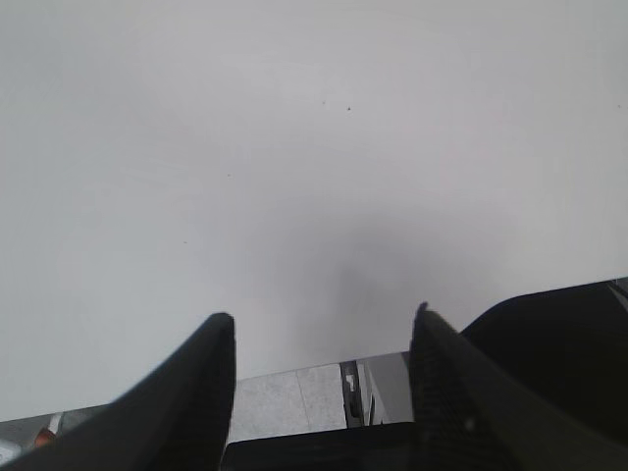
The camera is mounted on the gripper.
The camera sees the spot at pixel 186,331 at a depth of 0.304 m.
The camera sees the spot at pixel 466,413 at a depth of 0.083 m.
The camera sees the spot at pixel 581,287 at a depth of 0.301 m.
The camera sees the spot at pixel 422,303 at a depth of 0.302 m.
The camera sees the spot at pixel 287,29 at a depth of 0.271 m.
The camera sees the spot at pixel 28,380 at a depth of 0.308 m.
